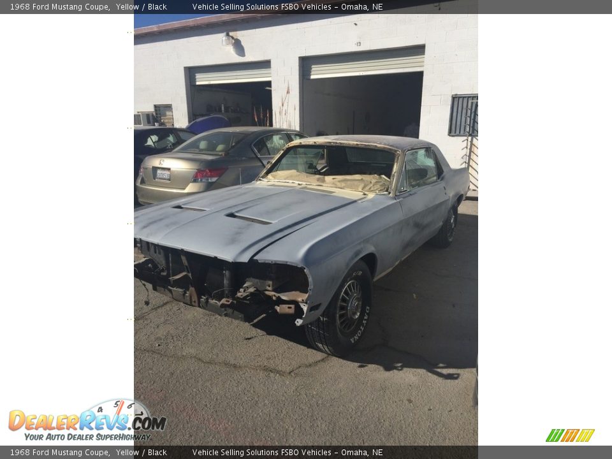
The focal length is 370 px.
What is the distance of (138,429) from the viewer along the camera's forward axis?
2.19 meters

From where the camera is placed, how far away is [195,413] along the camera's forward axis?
2.30 metres

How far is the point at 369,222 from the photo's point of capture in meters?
2.96

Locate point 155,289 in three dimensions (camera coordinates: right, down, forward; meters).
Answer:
(-1.18, 0.47, 2.90)

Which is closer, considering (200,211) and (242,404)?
(242,404)

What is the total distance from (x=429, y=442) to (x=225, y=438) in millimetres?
1168

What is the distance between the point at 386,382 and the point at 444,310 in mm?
1292

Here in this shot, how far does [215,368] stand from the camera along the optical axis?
271cm

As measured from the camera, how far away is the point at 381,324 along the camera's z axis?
3348 millimetres

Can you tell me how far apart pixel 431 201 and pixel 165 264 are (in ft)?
9.41

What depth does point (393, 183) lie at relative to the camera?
3.58 meters

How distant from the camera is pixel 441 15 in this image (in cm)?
905

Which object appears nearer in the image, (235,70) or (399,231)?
(399,231)

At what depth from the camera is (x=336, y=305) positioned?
2.66 meters

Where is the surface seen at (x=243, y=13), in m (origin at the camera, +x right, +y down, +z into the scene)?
(-1.91, -6.58, 11.30)

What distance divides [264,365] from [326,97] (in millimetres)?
12336

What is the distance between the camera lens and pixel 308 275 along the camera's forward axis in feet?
7.34

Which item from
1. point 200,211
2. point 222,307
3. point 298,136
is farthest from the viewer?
point 298,136

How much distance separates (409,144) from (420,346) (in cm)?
217

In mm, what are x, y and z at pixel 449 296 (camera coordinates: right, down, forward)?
(1487, 699, 3861)

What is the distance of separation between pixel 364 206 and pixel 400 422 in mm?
1675

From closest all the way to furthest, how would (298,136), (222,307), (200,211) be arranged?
(222,307), (200,211), (298,136)

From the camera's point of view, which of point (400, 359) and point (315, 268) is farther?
point (400, 359)
